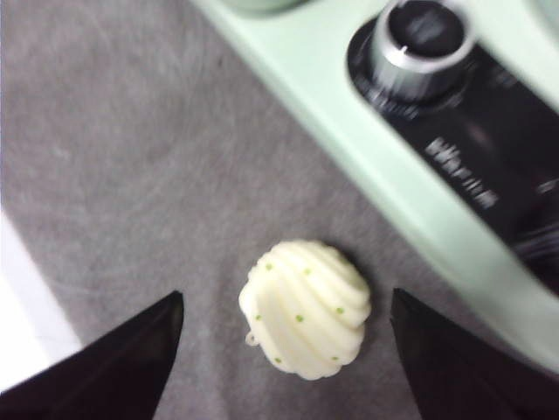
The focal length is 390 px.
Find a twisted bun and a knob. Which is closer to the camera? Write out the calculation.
Twisted bun: pixel (306, 308), depth ≈ 15.5 cm
Knob: pixel (422, 44), depth ≈ 13.2 cm
Comparison: 13.2 < 15.5
Closer: knob
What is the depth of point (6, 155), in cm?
22.0
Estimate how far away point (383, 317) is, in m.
0.182
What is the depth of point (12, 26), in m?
0.242
